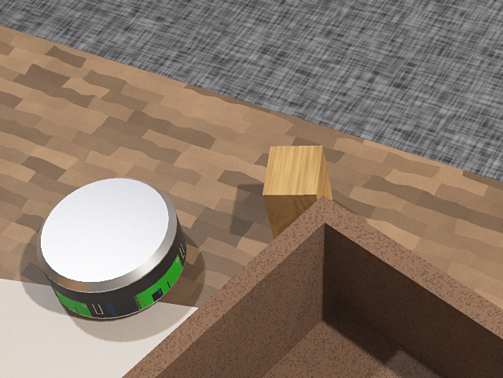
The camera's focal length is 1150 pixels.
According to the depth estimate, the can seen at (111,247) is 0.664 m from the camera.
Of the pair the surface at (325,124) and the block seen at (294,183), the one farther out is the surface at (325,124).
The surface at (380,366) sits 0.619 m from the camera.
